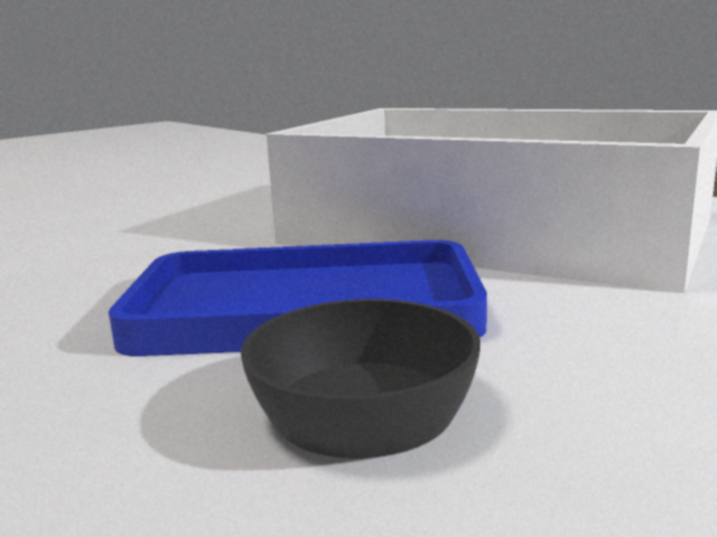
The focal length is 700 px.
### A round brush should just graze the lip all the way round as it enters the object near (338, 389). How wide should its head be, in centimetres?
8 cm.

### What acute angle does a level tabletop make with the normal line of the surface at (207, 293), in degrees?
90°.

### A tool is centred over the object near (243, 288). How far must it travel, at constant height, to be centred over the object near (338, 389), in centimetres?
11 cm.

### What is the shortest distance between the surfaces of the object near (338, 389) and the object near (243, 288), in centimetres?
1 cm.

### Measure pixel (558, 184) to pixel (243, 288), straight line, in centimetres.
18 cm.

